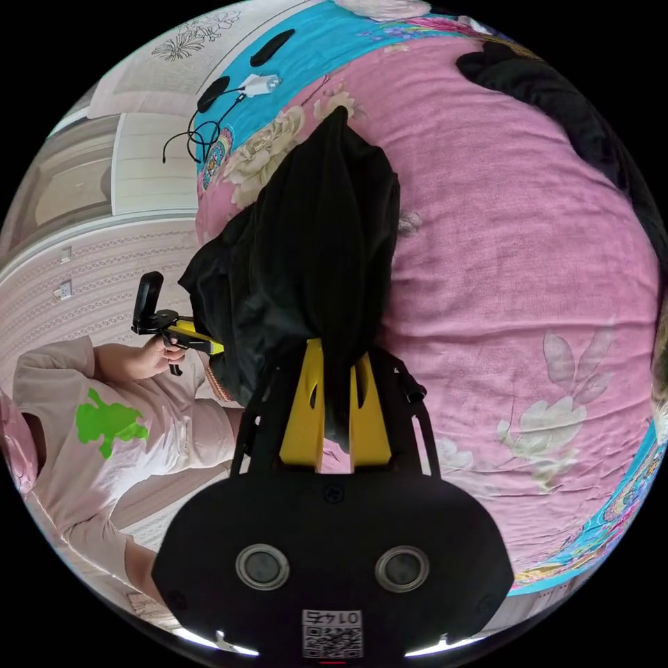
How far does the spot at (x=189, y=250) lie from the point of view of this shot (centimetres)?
Roughly 135.4 cm from the viewpoint.
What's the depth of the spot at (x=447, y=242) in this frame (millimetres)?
Around 129 mm.
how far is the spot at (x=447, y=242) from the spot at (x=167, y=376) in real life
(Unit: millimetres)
It's about 778 mm.
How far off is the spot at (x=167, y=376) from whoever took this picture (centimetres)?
Estimated at 50.1 cm.
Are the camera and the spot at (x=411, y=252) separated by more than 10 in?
no
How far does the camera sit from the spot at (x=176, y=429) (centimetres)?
Somewhere near 45.0 cm.
